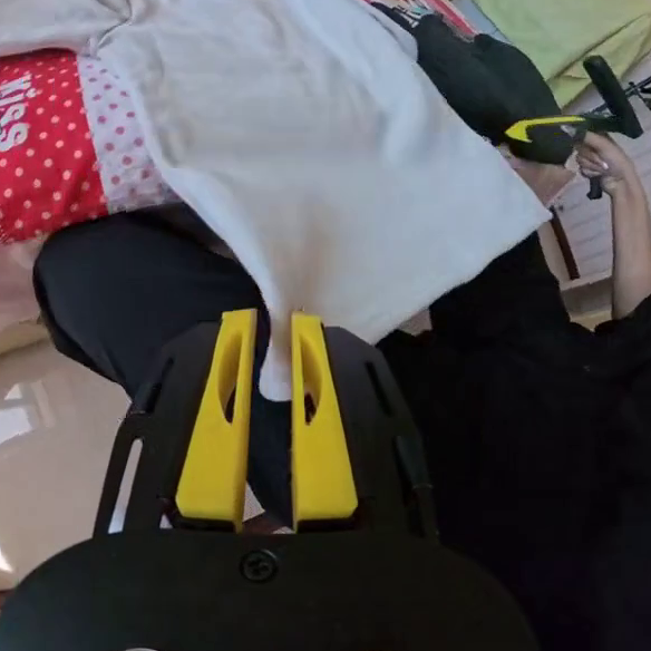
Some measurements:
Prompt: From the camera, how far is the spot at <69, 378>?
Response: 70.2 cm.

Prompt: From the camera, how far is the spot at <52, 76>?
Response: 18.8 cm.

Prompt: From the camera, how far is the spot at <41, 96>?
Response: 18.1 cm.

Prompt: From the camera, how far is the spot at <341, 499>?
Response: 6.6 cm.

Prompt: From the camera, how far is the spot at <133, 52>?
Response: 24.1 cm.

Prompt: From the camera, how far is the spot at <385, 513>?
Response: 6.4 cm.

